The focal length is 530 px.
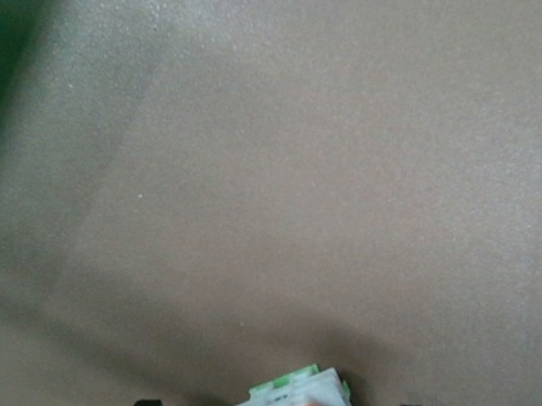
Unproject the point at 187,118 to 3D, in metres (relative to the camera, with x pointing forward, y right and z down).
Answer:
(0.157, -0.024, -0.024)

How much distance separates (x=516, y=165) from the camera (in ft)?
0.48

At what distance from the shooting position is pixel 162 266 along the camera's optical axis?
16.2cm

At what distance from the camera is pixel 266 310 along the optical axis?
0.524ft

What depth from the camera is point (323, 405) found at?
0.14 meters

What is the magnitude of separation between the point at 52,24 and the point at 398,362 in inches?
5.59

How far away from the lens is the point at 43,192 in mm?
163

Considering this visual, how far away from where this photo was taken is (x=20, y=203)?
164 mm

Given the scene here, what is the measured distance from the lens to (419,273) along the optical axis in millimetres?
154

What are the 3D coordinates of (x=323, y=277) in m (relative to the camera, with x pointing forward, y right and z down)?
(0.157, 0.016, 0.023)

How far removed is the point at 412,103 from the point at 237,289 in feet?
0.25

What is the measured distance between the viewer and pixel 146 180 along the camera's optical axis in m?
0.16

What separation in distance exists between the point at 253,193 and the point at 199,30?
1.91 inches

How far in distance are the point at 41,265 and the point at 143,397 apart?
2.06 inches

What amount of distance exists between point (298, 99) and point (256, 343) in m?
0.07

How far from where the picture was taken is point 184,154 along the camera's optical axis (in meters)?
0.16

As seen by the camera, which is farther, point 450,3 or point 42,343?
point 42,343

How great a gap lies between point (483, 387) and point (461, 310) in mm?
26

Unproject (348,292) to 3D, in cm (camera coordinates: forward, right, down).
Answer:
(15.7, 2.4, 2.7)
